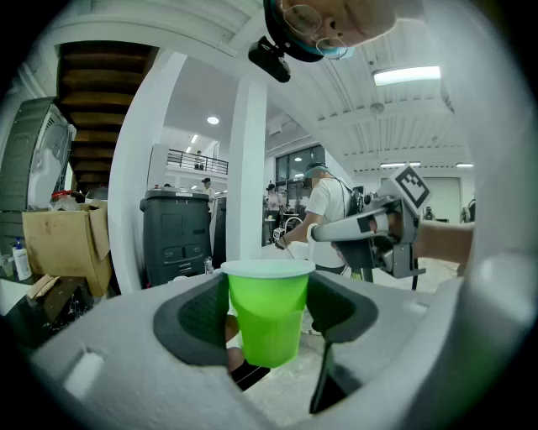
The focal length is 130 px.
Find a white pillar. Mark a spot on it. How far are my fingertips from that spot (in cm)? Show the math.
Where the fingertips would meet: pixel (278, 271), depth: about 11.0 cm
White pillar: pixel (247, 145), depth: about 89.1 cm
Forward = object depth - fingertip depth = 89.1 - 11.0 = 78.1 cm
Right of the fingertips: about -17.7 cm
Down from the fingertips: about -57.0 cm
Distance = sqrt(forward^2 + right^2 + down^2) = sqrt(78.1^2 + (-17.7)^2 + (-57.0)^2) = 98.3 cm
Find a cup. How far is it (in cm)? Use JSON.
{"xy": [267, 290], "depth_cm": 6.8}
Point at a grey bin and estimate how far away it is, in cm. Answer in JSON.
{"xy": [176, 218], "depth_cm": 83.8}
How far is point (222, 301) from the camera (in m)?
0.071
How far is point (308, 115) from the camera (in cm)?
176.4
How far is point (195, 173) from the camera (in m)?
4.429
